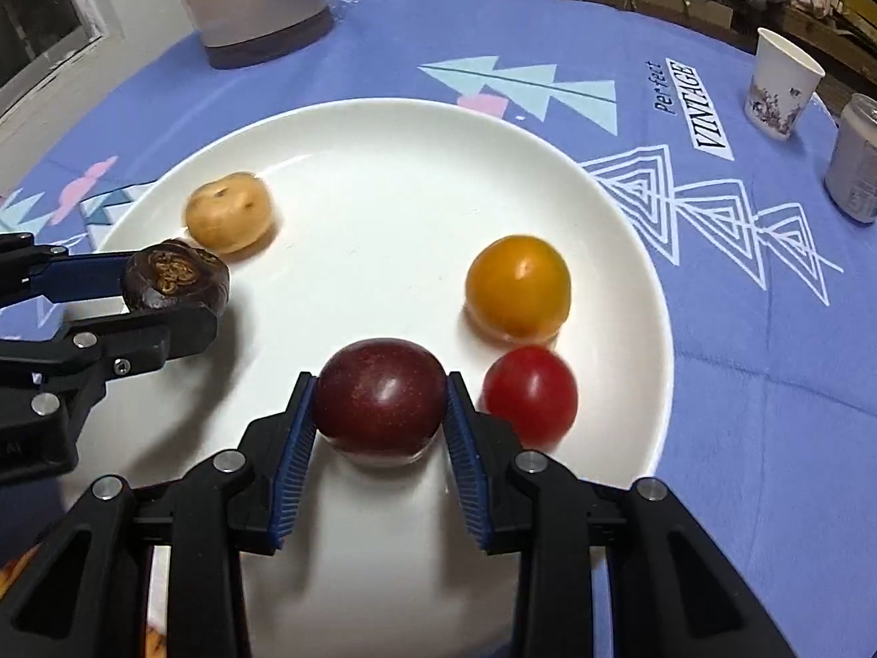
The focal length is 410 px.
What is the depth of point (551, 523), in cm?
5.8
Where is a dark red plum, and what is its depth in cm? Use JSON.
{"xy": [379, 396], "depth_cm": 10.0}
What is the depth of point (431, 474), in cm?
12.8
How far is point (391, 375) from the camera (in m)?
0.103
